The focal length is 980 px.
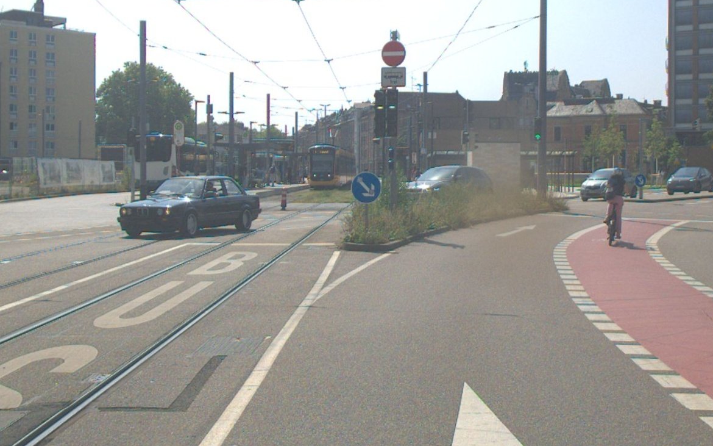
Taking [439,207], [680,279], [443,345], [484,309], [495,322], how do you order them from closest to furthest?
[443,345] < [495,322] < [484,309] < [680,279] < [439,207]

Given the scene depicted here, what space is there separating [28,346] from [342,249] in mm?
10390

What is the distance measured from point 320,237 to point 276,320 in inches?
454

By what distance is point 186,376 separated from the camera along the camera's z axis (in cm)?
713

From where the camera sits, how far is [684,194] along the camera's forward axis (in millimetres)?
48487

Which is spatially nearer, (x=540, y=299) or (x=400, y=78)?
(x=540, y=299)

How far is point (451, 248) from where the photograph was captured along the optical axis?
19.0m

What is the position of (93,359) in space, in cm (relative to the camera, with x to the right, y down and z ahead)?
(-202, 100, 771)

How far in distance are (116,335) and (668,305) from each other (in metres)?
6.42

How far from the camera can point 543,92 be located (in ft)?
119

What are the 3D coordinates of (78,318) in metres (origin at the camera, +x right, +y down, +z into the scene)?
(-2.77, 0.90, 9.99)

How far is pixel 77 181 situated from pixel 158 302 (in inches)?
2043

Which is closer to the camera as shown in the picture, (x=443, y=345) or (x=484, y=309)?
(x=443, y=345)

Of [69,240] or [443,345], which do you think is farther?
[69,240]

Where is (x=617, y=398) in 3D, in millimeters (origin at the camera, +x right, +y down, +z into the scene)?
(1753, 1125, 6606)

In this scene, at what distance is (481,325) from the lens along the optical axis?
31.9 feet

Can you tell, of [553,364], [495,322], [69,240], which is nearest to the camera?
[553,364]

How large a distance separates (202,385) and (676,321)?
5.55 m

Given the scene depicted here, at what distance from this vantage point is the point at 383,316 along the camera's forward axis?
10274 mm

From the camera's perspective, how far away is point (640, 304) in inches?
458

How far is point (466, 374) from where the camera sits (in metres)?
7.41

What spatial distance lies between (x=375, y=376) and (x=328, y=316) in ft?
9.87

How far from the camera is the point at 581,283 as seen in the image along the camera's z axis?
45.1 feet
